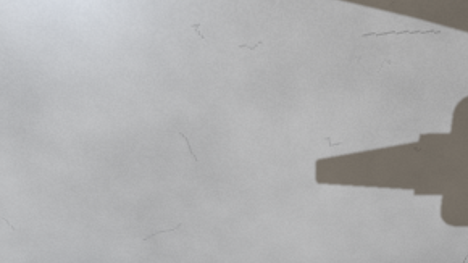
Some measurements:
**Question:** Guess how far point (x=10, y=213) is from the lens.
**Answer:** Roughly 213 millimeters from the viewpoint.

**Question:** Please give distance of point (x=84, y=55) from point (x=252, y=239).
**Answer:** It's about 92 millimeters.

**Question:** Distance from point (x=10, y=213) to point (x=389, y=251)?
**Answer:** They're about 151 millimeters apart.

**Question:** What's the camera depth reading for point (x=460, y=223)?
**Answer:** 184 millimeters from the camera.

